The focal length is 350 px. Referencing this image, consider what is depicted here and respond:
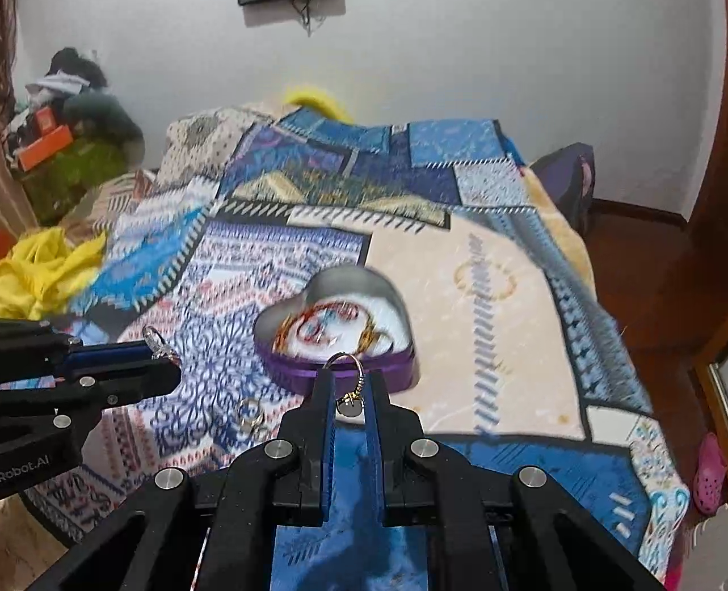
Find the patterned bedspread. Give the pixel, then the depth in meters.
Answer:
[501,328], 0.236 meters

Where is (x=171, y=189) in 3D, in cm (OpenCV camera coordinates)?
(-35.7, -19.9, 56.3)

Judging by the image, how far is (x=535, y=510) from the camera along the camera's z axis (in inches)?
2.19

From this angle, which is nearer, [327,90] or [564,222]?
[564,222]

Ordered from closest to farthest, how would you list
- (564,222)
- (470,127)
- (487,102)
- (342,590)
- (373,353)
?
(342,590) → (373,353) → (564,222) → (470,127) → (487,102)

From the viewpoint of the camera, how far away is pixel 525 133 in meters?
1.282

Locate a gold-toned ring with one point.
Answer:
(348, 367)

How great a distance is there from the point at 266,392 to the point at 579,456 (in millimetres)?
192

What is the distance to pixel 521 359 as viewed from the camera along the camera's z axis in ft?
0.695

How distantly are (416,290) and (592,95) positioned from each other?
1.518 metres

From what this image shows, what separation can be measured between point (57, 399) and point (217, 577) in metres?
0.094

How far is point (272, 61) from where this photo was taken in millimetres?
1173

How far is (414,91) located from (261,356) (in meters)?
1.365

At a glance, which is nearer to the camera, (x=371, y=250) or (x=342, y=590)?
(x=342, y=590)

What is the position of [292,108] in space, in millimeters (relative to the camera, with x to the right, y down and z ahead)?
(-177, -481, 794)

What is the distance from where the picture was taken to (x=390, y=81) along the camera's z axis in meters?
1.213

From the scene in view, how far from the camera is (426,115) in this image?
1.301 meters

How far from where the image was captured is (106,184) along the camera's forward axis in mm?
950

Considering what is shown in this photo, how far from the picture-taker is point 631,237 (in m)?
1.354
